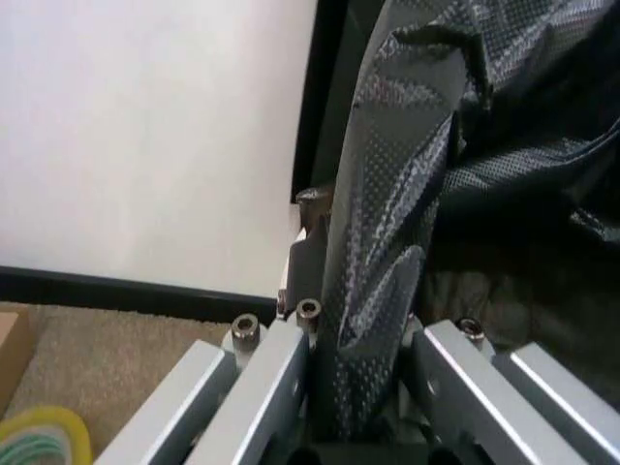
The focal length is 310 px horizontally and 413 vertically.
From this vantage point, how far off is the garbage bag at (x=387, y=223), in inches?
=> 3.4 inches
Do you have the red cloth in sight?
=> no
